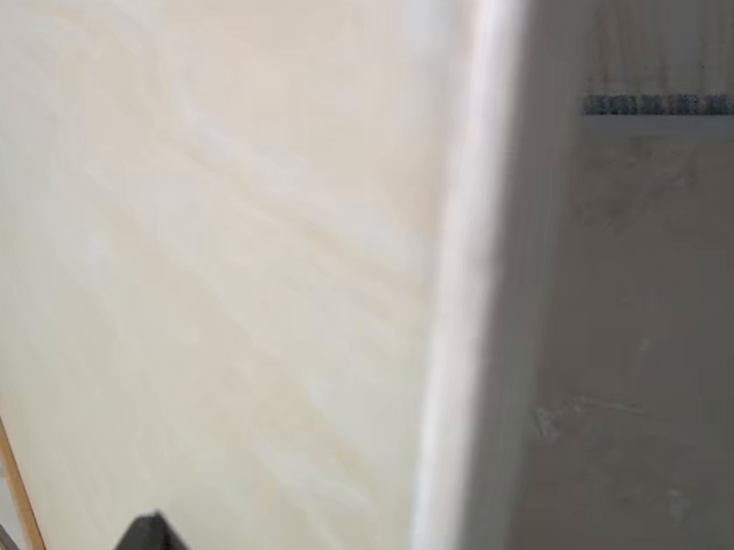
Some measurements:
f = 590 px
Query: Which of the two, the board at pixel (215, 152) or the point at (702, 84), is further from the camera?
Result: The point at (702, 84)
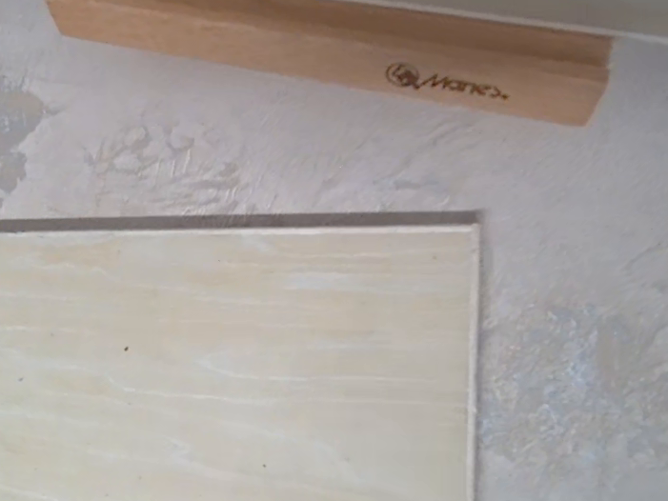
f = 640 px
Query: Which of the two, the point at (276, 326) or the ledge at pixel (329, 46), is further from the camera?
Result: The point at (276, 326)
